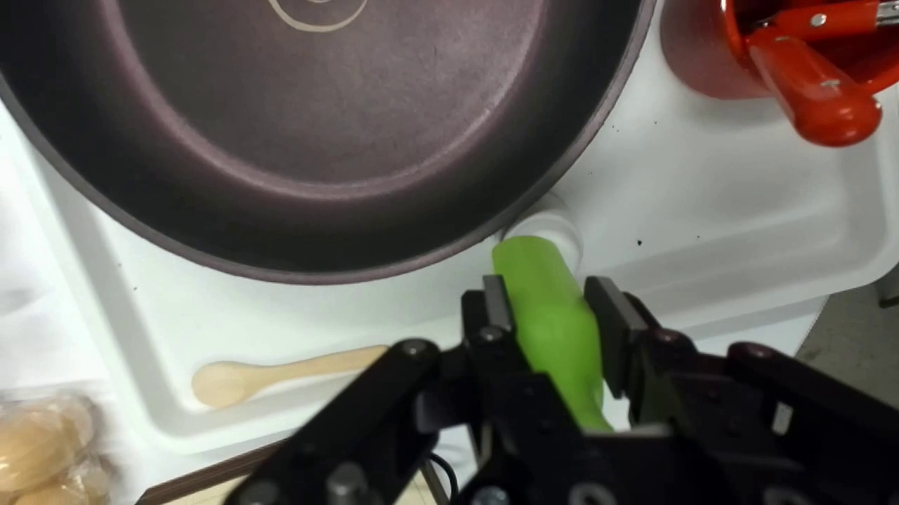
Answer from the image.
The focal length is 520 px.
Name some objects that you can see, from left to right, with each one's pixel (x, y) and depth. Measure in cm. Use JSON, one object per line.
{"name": "bag of bread rolls", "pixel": [39, 440], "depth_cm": 29.7}
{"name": "wooden spoon", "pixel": [220, 384], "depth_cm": 32.5}
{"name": "black frying pan", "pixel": [291, 141], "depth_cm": 29.1}
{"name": "white tray", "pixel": [704, 210], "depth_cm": 29.5}
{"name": "red mug", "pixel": [719, 49], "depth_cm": 21.5}
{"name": "red handled utensil", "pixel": [824, 105], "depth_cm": 12.8}

